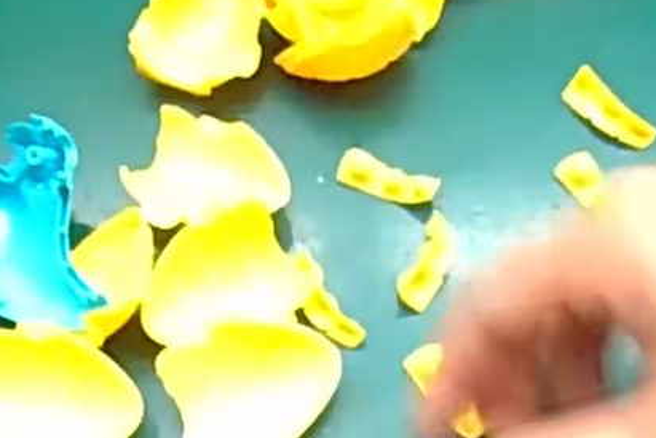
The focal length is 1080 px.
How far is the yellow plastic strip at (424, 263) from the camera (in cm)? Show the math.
Edges: (450, 224), (407, 308)
True size: about 2.7 cm
Size in the image = sqrt((450 - 407)^2 + (308 - 224)^2) = 94 px
Depth = focal length * true size / size in the image = 1080 * 2.7 / 94 = 31.0 cm
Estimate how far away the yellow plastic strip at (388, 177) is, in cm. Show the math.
Edges: (339, 161), (435, 198)
True size: about 3.0 cm
Size in the image = sqrt((435 - 339)^2 + (198 - 161)^2) = 103 px
Depth = focal length * true size / size in the image = 1080 * 3.0 / 103 = 31.5 cm
